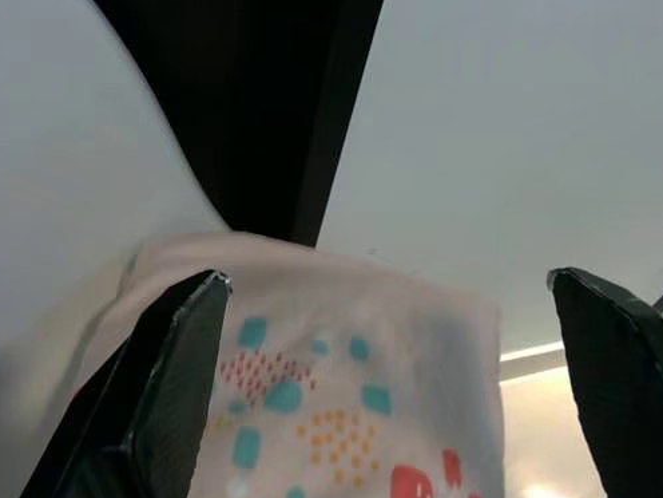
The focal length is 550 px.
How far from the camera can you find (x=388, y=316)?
48.9 centimetres

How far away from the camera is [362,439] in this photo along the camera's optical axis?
1.249ft

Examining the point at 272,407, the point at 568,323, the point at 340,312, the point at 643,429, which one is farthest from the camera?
the point at 340,312

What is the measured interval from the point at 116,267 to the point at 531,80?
458 millimetres

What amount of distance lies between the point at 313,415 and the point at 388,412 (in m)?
0.058

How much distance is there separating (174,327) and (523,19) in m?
0.519

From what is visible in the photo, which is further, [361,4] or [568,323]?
[361,4]

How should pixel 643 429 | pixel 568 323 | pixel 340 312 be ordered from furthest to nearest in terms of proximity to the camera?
pixel 340 312, pixel 568 323, pixel 643 429

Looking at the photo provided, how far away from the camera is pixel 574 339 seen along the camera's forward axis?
101mm

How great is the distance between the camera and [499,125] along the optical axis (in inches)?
23.58

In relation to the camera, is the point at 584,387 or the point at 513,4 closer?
the point at 584,387

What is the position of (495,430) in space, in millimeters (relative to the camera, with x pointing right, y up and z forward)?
(134, -149, 452)

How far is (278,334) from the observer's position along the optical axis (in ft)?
1.452

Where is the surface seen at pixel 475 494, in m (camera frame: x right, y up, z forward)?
(0.101, -0.173, 0.388)

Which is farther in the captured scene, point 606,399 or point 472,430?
point 472,430

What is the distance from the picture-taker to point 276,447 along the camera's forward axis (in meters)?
0.358

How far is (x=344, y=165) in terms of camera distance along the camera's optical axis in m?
0.586

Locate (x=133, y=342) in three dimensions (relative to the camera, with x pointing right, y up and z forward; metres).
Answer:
(-0.030, -0.014, 0.085)

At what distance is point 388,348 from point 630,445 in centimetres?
38.1

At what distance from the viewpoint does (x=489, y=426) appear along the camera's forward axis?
44.8 centimetres

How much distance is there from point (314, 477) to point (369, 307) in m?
0.175

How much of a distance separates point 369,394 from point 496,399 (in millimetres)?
141

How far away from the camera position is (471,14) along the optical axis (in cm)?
48.7
